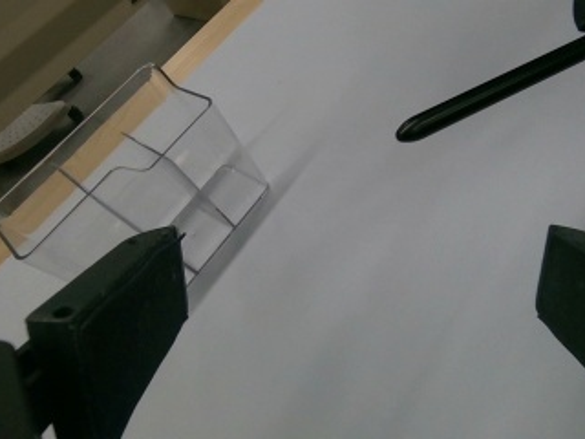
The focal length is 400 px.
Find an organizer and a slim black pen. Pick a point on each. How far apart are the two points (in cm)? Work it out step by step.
Organizer: at (150, 169), depth ≈ 21.7 cm
Slim black pen: at (468, 103), depth ≈ 12.0 cm
Gap in the image plane ≈ 13.8 cm
Depth gap = 21.7 - 12.0 = 9.7 cm
Total distance = sqrt(gap in the image plane^2 + depth gap^2) = sqrt(13.8^2 + 9.7^2) = 16.9 cm
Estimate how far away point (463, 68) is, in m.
0.302
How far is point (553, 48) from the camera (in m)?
0.284
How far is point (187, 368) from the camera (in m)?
0.243
